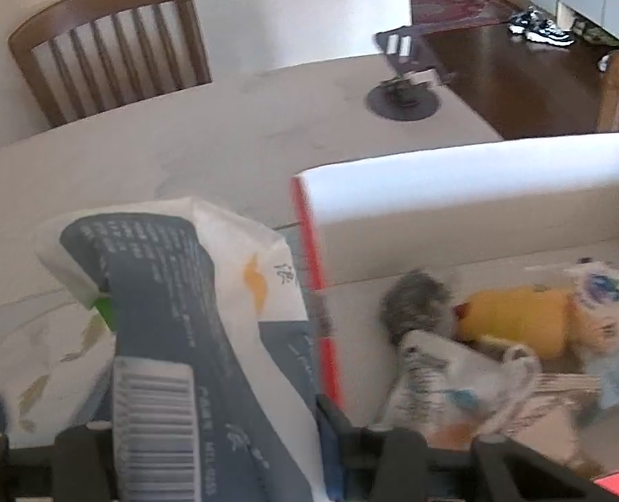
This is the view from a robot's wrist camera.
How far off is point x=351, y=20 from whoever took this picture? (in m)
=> It's about 1.276 m away.
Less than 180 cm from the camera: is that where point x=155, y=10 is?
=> yep
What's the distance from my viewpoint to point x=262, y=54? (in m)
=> 1.282 m, roughly.
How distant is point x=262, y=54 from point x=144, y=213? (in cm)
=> It's about 127.5 cm.
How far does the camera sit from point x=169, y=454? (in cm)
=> 8.3 cm.
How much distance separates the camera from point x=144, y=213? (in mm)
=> 115 mm, roughly.
